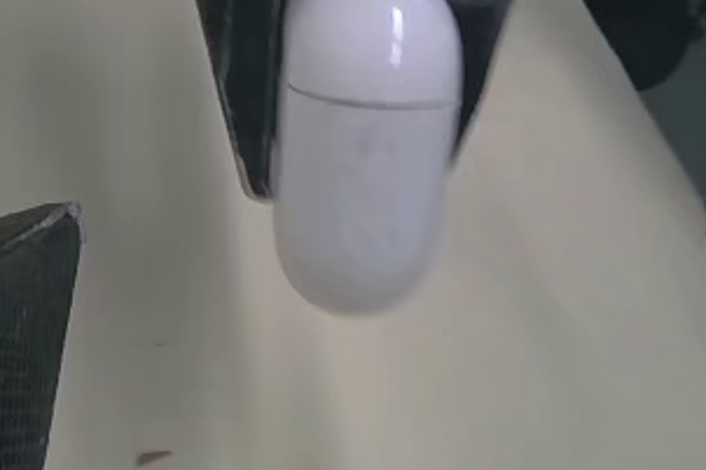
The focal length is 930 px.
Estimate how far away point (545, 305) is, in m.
0.207
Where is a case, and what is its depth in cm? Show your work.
Position in the image: (372, 146)
Edge pixels: (278, 129), (451, 141)
Size in the image = sqrt((451 - 278)^2 + (141 - 129)^2) = 173 px
True size: about 1.9 cm
Depth = focal length * true size / size in the image = 930 * 1.9 / 173 = 10.2 cm
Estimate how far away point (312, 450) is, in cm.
16.6
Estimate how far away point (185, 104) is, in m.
0.236
